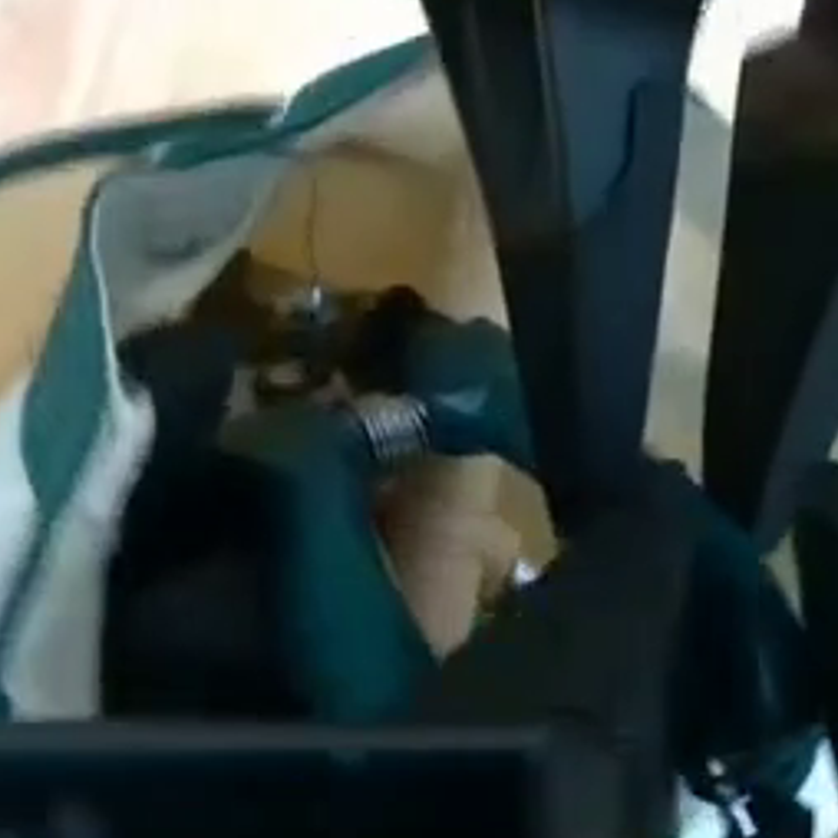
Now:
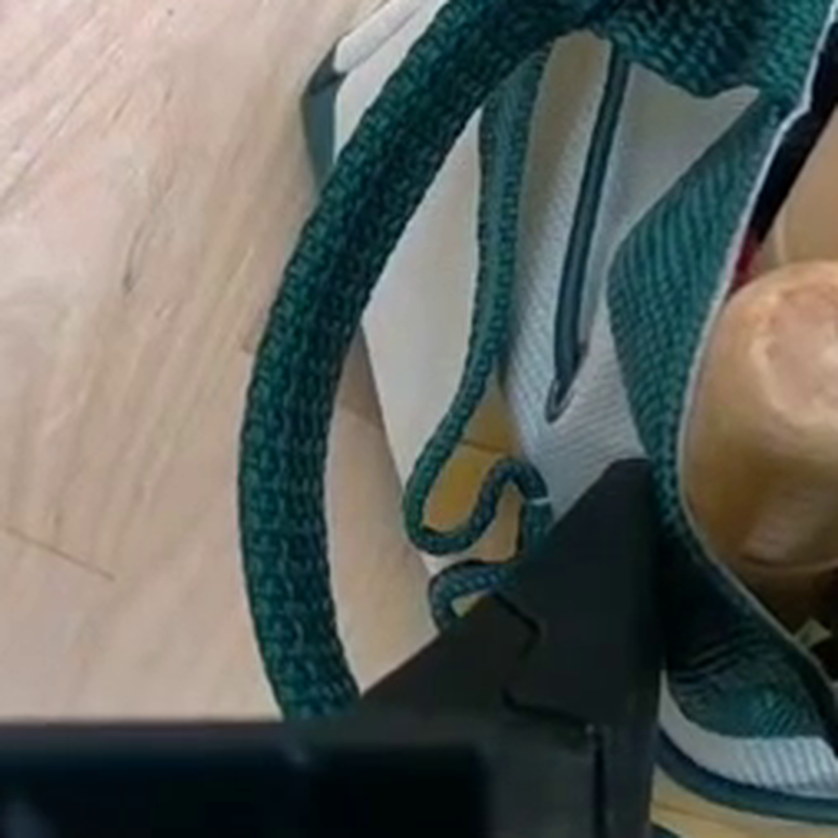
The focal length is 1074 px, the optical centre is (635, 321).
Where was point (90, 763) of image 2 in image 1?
on the gripper
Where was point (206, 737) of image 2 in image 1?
on the gripper
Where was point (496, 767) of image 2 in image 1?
on the gripper
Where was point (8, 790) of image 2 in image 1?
on the gripper
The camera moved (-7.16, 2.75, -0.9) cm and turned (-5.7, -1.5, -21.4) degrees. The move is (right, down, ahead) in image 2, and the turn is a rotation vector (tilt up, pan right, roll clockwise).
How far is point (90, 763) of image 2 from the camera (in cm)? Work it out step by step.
Same point in image 1: it moves with the camera, so can't triangulate
Depth ≈ 3.5 cm
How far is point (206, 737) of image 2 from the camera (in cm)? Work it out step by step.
Same point in image 1: it moves with the camera, so can't triangulate
Depth ≈ 3.5 cm
